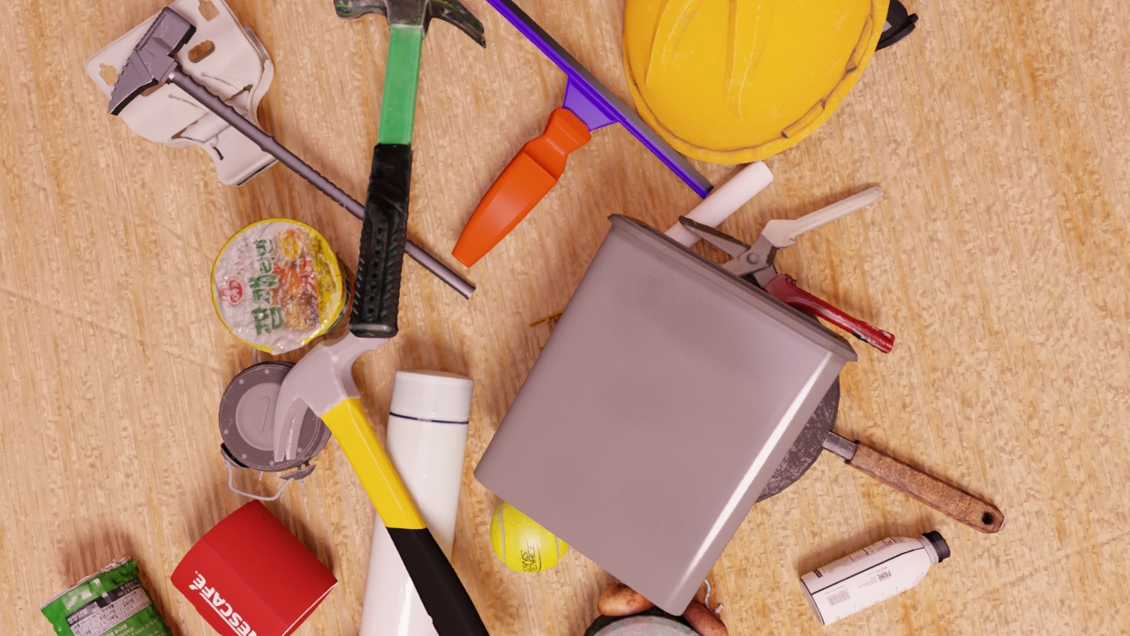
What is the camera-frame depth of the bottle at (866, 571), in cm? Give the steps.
Opposite edges: (809, 603), (945, 542)
Physical size across the view ≈ 11.9 cm
Apparent size = √((945 − 809)² + (603 − 542)²) = 149 px
Focal length ≈ 810 px
Depth = focal length × physical size / apparent size = 810 × 11.9 / 149 = 64.7 cm
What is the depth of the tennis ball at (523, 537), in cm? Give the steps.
Opposite edges: (491, 517), (557, 562)
Physical size across the view ≈ 6.5 cm
Apparent size = √((557 − 491)² + (562 − 517)²) = 80 px
Depth = focal length × physical size / apparent size = 810 × 6.5 / 80 = 65.8 cm
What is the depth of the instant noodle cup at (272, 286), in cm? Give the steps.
Opposite edges: (210, 286), (351, 286)
Physical size across the view ≈ 11.2 cm
Apparent size = 351 − 210 = 141 px
Depth = focal length × physical size / apparent size = 810 × 11.2 / 141 = 64.3 cm
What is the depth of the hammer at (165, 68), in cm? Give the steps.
Opposite edges: (108, 102), (475, 290)
Physical size across the view ≈ 33.8 cm
Apparent size = √((475 − 108)² + (290 − 102)²) = 412 px
Depth = focal length × physical size / apparent size = 810 × 33.8 / 412 = 66.5 cm
